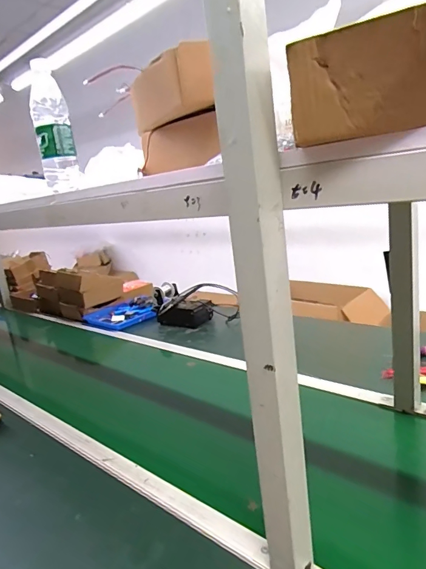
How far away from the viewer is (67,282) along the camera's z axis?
1728 millimetres

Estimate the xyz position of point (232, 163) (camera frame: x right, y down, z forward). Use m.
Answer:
(0.018, -0.113, 0.385)

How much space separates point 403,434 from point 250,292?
624 millimetres

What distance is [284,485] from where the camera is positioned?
456 mm

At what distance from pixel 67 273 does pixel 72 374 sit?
0.50m

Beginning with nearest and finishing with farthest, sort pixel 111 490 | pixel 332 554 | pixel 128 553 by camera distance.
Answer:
pixel 128 553 < pixel 111 490 < pixel 332 554

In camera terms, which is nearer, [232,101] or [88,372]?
[232,101]

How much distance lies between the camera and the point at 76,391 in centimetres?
197.9

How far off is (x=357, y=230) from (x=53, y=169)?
2021mm

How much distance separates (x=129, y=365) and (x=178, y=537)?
4.217ft

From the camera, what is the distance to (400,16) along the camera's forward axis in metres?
0.27

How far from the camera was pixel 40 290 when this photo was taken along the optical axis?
186.6 centimetres

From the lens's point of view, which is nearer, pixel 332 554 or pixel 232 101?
pixel 232 101

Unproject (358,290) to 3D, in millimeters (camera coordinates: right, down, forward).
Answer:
(793, 35, 2220)

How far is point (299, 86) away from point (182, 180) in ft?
0.61

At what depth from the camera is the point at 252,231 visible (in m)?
0.39

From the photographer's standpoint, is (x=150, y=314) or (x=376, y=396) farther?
(x=150, y=314)

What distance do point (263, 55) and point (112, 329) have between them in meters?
1.32

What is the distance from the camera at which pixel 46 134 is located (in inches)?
26.88

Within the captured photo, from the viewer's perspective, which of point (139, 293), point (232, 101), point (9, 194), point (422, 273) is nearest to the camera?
point (232, 101)

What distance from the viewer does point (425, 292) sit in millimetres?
2103

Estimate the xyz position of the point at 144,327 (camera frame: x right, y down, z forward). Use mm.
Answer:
(-259, 162, 1549)

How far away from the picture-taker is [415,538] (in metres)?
0.90
